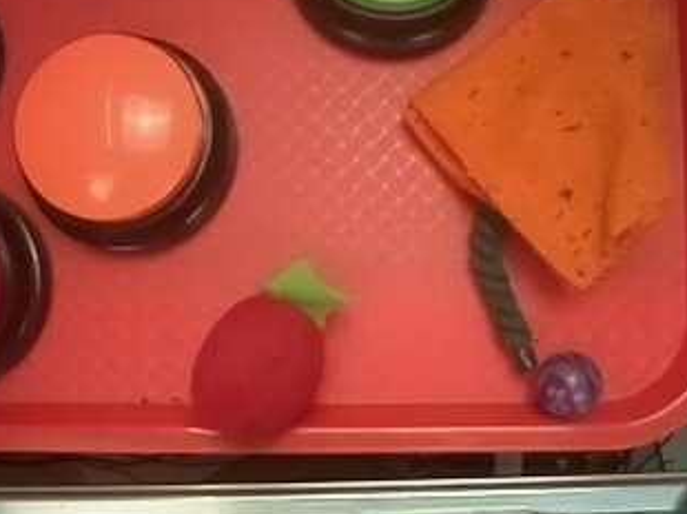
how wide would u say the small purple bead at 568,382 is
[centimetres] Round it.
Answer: 3 cm.
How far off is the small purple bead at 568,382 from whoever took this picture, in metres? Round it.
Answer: 0.28 m.
